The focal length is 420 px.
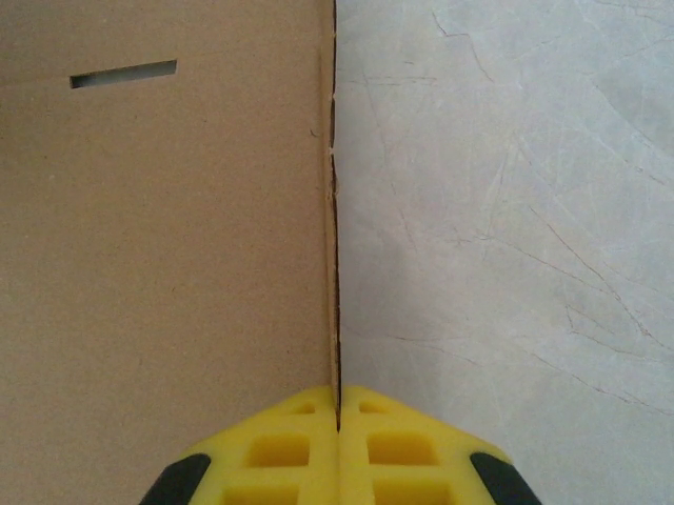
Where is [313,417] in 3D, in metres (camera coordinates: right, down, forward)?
(-0.003, 0.030, 0.076)

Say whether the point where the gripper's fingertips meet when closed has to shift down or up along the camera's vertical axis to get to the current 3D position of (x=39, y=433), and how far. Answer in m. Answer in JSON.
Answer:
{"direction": "down", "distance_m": 0.026}

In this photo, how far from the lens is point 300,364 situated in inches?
5.13

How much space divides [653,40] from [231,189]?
0.488 feet

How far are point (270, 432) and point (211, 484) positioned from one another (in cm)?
1.6

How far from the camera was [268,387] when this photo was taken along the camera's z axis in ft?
0.43

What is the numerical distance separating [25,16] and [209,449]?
0.557ft

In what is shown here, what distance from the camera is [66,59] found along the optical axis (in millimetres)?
146

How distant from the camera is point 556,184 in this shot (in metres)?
0.14

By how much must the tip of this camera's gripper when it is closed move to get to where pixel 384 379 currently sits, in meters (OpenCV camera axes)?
(0.016, 0.006, 0.043)

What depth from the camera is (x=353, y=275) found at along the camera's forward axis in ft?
0.46

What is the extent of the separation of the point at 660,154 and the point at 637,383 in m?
0.07

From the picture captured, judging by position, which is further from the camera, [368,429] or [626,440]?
[626,440]

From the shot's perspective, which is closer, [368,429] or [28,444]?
[368,429]

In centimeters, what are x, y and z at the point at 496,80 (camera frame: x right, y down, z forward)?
(5.6, -5.9, 13.9)

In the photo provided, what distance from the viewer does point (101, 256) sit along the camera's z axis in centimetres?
14.0

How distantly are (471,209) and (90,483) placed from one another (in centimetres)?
15.6

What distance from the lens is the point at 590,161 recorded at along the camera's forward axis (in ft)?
0.45

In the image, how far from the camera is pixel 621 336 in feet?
0.43

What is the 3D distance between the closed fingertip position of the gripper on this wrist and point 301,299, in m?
0.05

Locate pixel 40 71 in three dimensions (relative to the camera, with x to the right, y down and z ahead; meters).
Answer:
(-0.104, -0.065, 0.146)

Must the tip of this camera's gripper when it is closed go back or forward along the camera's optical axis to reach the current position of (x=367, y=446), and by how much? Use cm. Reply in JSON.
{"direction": "back", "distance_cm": 2.5}

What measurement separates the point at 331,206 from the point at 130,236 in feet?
0.23

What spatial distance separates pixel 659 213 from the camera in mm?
133
